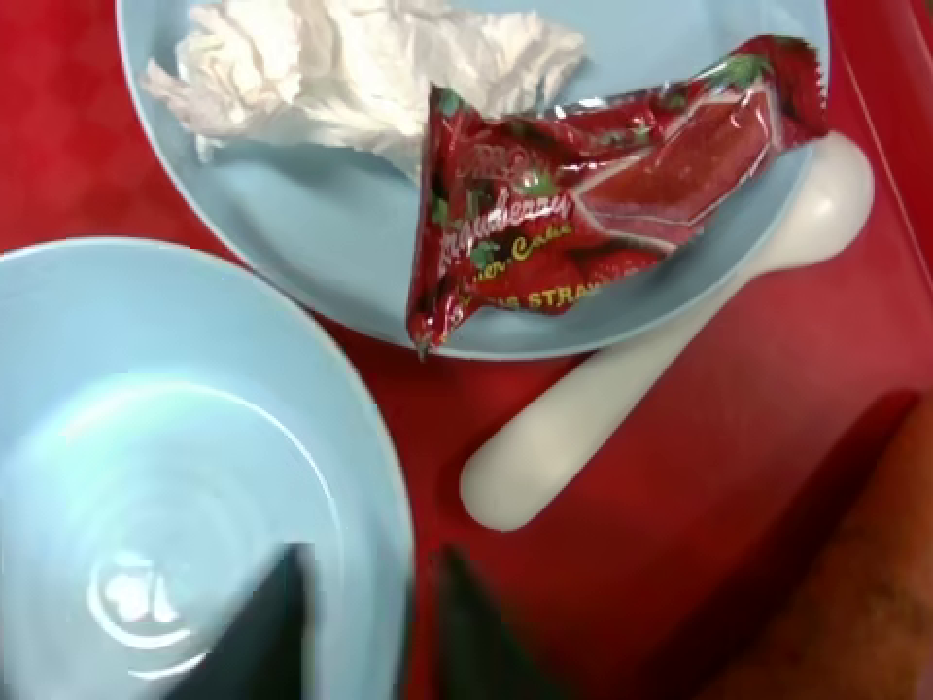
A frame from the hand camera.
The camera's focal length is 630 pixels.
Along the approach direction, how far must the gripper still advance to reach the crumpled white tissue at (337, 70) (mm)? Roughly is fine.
I'd say 100 millimeters.
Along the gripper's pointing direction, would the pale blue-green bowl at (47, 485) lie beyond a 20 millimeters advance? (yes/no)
Yes.
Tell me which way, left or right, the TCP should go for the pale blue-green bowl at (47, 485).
I'm going with left.
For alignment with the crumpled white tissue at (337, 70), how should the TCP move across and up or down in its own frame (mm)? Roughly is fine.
Go 9 millimeters left and 66 millimeters up.
